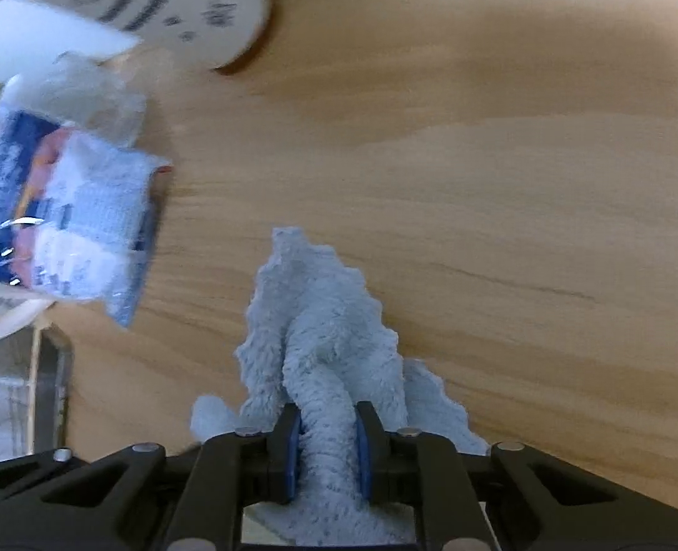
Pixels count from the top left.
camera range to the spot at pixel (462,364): 0.17 meters
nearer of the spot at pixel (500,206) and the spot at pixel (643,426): The spot at pixel (643,426)
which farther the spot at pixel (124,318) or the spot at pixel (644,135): The spot at pixel (124,318)
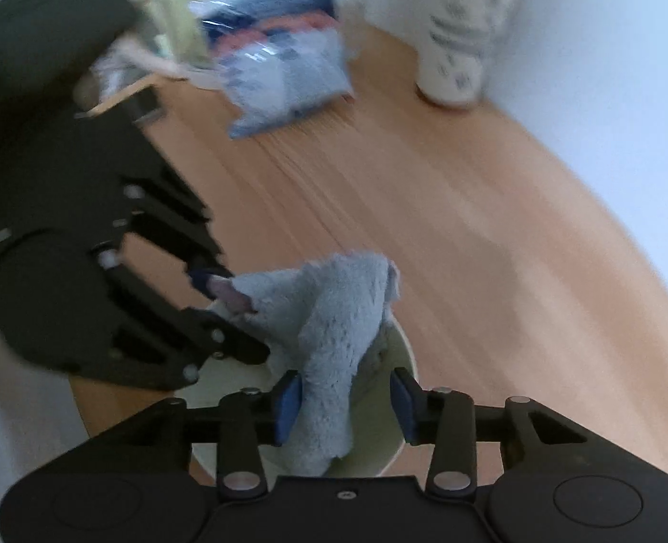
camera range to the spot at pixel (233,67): 0.28 meters
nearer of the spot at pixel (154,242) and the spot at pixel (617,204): The spot at pixel (154,242)
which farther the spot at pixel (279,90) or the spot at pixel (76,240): The spot at pixel (279,90)
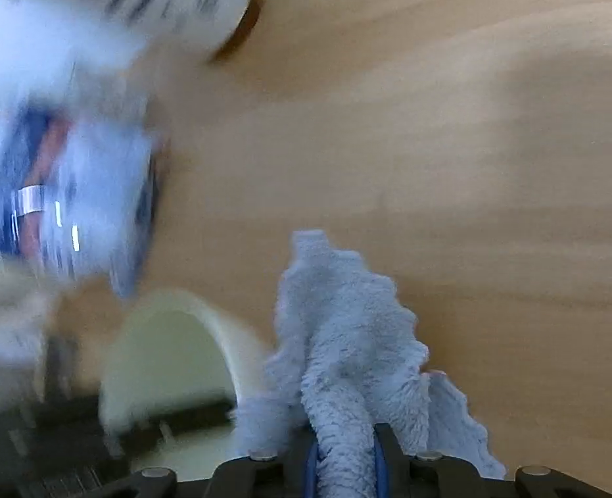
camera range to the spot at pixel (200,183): 0.32 meters
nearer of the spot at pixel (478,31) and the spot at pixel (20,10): The spot at pixel (478,31)
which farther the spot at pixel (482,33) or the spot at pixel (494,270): The spot at pixel (482,33)
